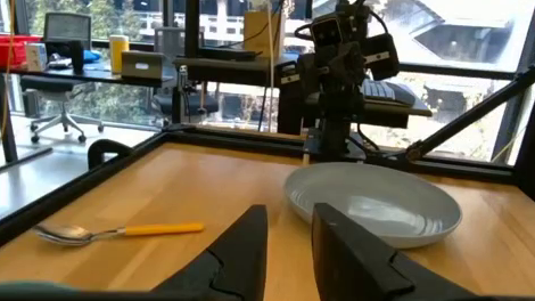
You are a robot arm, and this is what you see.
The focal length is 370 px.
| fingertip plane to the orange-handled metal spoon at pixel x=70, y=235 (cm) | 27.0 |
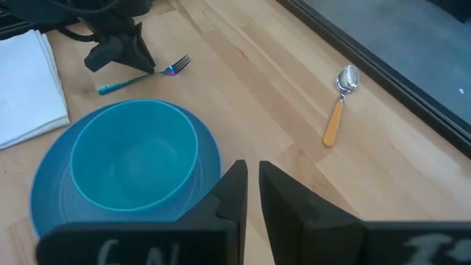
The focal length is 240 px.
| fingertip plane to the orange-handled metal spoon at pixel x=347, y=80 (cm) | 37.8 |
